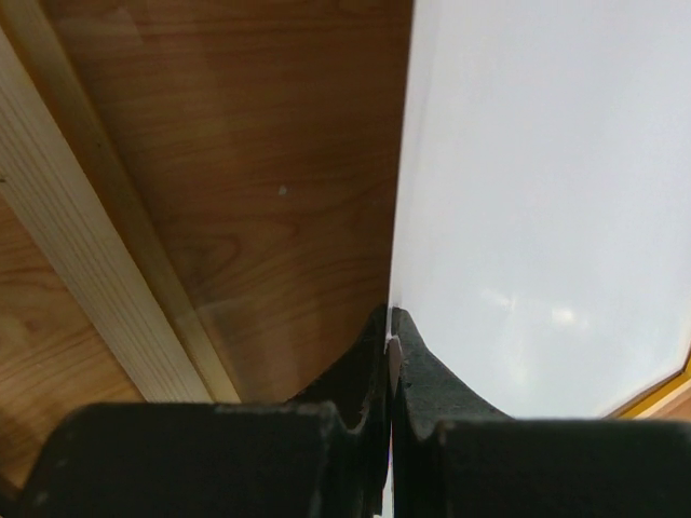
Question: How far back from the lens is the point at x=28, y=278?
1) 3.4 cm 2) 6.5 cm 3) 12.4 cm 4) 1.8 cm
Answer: 3

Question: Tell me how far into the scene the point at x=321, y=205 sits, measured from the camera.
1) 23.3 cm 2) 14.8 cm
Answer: 2

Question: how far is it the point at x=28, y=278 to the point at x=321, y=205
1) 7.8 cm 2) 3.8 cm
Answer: 1

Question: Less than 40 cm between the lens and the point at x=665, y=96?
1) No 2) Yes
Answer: 2

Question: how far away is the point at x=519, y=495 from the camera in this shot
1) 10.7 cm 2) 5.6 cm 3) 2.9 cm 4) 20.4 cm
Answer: 3

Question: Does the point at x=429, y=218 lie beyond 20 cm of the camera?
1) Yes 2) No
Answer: 2

